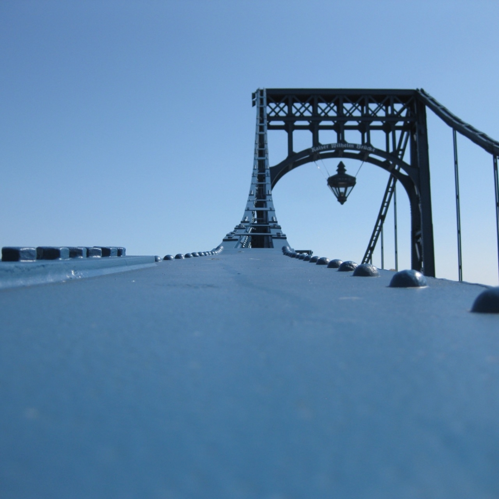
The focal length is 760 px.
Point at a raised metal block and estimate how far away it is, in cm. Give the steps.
Pixel: (52, 253)
Opposite edges: (36, 252), (69, 253)
Size in the image = sqrt((69 - 36)^2 + (253 - 252)^2) = 33 px
Actual size ≈ 3.6 cm
Depth = focal length * actual size / size in the image = 760 * 3.6 / 33 = 82.9 cm
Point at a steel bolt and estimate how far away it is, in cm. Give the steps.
Pixel: (408, 279)
Opposite edges: (389, 281), (426, 279)
Size in the image = sqrt((426 - 389)^2 + (281 - 279)^2) = 37 px
Actual size ≈ 3.7 cm
Depth = focal length * actual size / size in the image = 760 * 3.7 / 37 = 76.0 cm
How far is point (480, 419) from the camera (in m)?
0.626
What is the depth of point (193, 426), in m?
0.626
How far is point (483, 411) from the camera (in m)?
0.628
